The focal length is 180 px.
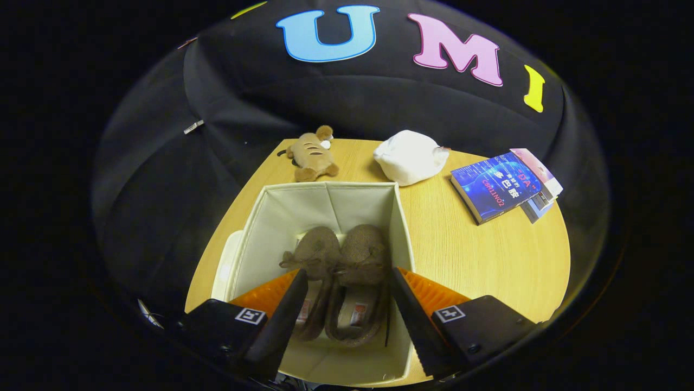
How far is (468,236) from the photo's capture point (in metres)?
0.330

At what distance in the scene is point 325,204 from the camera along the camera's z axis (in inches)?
10.10

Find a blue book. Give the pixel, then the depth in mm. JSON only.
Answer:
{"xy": [496, 184], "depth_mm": 341}

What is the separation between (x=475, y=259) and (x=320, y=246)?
31.7cm

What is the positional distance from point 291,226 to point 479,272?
392mm

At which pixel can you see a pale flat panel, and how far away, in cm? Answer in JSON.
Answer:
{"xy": [223, 266], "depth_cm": 32.3}

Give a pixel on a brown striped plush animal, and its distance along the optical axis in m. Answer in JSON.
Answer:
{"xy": [313, 154], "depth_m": 0.463}

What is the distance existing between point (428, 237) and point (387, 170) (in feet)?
0.663

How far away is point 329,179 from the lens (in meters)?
0.487

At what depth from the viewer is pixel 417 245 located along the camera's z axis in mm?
342

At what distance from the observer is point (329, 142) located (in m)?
0.573

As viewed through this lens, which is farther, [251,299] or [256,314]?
[251,299]

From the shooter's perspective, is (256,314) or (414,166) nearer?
(256,314)

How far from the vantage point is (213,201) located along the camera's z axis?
0.643 metres

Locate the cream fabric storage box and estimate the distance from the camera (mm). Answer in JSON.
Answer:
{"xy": [401, 222], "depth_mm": 190}

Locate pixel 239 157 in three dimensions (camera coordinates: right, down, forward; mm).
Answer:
(-537, -246, 708)

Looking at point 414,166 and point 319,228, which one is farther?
point 414,166

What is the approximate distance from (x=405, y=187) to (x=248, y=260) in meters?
0.388

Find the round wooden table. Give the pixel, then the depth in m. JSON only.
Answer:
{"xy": [488, 255], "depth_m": 0.290}

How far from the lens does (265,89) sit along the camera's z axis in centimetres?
48.6

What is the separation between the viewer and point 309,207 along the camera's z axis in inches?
10.41

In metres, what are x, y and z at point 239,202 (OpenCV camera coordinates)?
(-0.337, -0.001, 0.461)
